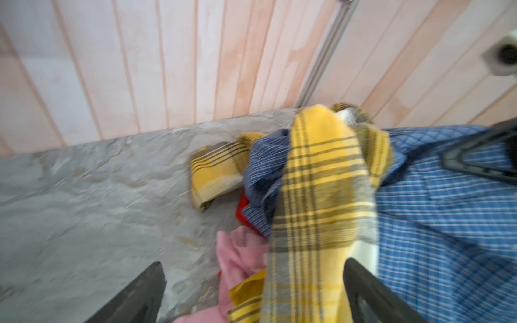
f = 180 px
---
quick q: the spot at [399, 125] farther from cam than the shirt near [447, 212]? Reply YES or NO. YES
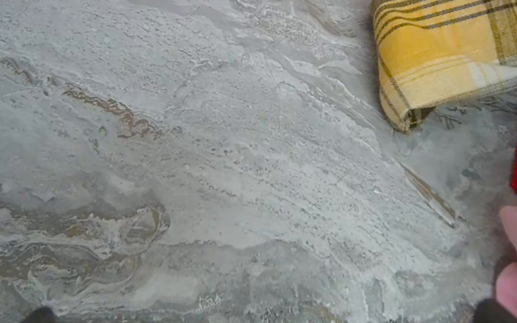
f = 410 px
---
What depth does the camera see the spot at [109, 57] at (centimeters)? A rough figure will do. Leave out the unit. 29
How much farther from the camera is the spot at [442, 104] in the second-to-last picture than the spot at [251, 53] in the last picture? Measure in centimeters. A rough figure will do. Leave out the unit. 17
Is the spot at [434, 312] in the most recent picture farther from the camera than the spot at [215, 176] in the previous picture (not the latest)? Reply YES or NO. NO
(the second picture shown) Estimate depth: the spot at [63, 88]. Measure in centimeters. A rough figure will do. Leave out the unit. 28
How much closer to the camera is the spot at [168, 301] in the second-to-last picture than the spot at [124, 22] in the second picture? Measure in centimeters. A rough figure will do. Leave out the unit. 6
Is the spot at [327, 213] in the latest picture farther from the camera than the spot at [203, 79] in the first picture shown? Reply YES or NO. NO
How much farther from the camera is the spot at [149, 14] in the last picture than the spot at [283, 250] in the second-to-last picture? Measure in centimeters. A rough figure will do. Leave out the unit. 13
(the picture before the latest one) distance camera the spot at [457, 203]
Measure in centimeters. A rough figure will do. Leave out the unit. 17
